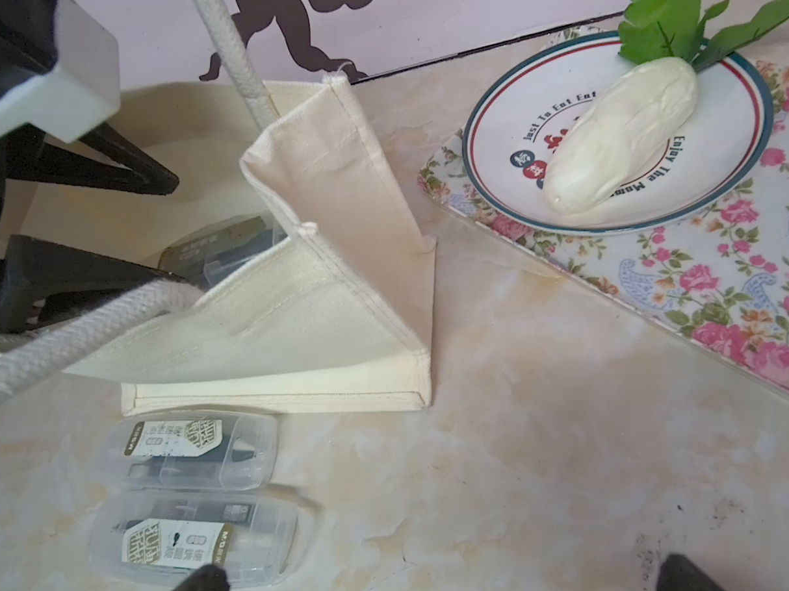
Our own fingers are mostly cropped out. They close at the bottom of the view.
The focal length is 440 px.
Should the arm shift up or down, in the image from its camera, to be aimed at the plate at (534, 102)?
=> up
Is the white radish at (612, 146) found on the right side of the jaws from the camera's view?
=> yes
The plate at (534, 102) is on the left or the right of the end effector?
=> right
how far ahead along the gripper direction is the plate at (534, 102)
Report lengths in cm.
=> 33.7 cm
Would moving the gripper 50 cm in its pointing direction leave it still before the white radish at (612, 146)?
=> no
